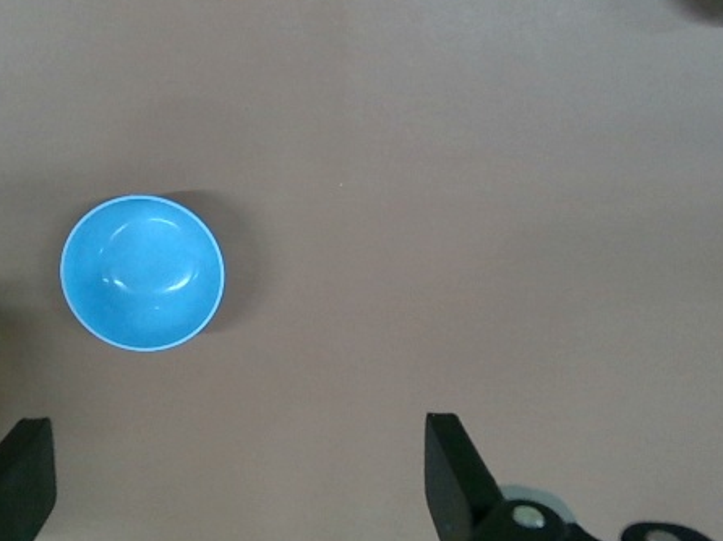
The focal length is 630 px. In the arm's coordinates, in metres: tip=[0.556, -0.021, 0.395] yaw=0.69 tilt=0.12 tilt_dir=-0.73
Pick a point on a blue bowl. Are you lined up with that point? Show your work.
Blue bowl: pixel (141, 263)
Spot straight below the gripper: (261, 166)
Offset right in the picture ≈ -0.109 m
Offset up in the picture ≈ -0.082 m
Picture right, in the arm's axes = (cos(yaw), sin(yaw)) = (cos(0.69), sin(0.69)) = (0.771, 0.637)
Picture up, in the arm's axes = (-sin(yaw), cos(yaw)) = (-0.637, 0.771)
Move = offset right · picture right + offset up · picture up = -0.109 · (0.771, 0.637) + (-0.082) · (-0.637, 0.771) = (-0.032, -0.133) m
Target = tip + move = (0.556, -0.021) + (-0.032, -0.133) = (0.524, -0.154) m
Length of the move = √((-0.032)² + (-0.133)²) = 0.137 m
Lined up (within 0.02 m)? 0.137 ≥ 0.02, so no
